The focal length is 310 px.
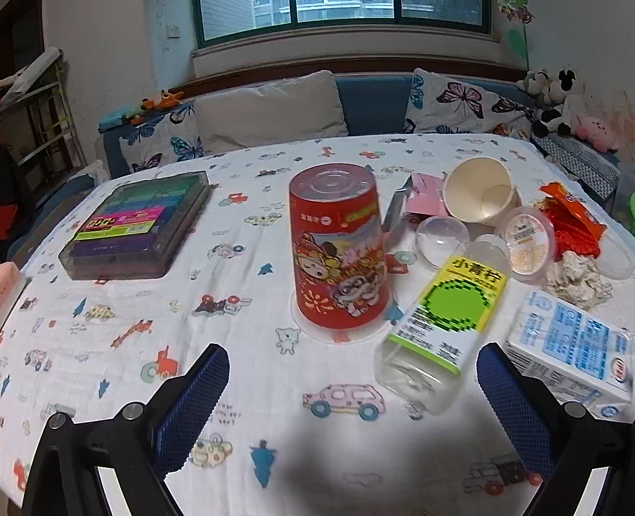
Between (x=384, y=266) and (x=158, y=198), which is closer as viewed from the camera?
(x=384, y=266)

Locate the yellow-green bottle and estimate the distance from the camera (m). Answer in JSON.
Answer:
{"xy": [443, 315], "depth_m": 0.183}

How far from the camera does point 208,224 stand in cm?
40.2

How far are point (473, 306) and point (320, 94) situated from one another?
114.0 cm

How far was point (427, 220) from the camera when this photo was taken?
0.288 m

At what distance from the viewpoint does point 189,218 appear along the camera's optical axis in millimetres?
402

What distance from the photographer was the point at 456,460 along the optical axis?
0.146 meters

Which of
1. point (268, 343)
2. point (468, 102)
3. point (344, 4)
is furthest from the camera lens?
point (344, 4)

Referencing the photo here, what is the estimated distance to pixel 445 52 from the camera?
1563 mm

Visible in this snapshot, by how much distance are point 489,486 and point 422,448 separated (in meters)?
0.052

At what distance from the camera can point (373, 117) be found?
3.968ft

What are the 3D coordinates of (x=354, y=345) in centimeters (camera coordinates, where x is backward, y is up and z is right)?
(-22.8, -6.6, 2.8)

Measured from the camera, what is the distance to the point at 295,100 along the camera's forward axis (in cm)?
108.5

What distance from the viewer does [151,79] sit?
4.003ft

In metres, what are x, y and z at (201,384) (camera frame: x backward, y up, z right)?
(-0.088, -0.040, -0.038)

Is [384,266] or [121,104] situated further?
[121,104]

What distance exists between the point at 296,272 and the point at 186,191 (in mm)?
267

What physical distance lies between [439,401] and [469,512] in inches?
3.05
